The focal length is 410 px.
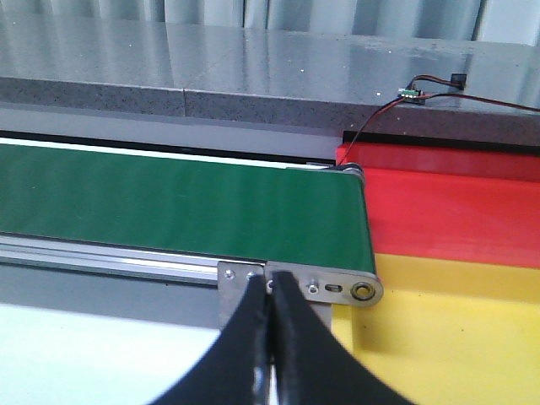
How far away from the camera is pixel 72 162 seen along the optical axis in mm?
416

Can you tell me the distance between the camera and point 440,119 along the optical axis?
531mm

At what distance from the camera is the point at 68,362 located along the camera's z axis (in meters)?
0.30

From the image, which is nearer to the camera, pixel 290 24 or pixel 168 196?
pixel 168 196

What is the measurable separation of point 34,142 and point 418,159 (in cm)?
56.1

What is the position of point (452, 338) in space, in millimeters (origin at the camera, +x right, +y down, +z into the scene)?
(142, 112, 321)

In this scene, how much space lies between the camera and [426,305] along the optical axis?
35.2 cm

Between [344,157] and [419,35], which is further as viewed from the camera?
[419,35]

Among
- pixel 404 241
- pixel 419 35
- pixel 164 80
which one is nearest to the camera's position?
pixel 404 241

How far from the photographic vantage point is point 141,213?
338 mm

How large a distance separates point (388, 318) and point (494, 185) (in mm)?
309

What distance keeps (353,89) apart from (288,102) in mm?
109

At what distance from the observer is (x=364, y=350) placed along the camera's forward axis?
0.31 metres

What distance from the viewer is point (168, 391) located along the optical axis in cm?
6.5

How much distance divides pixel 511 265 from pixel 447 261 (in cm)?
5.2

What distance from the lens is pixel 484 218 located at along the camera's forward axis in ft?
1.56

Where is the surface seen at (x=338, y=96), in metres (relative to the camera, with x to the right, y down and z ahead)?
(0.097, -0.130, 0.563)

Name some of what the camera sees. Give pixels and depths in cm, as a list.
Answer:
- conveyor belt [178,203]: 35.3 cm
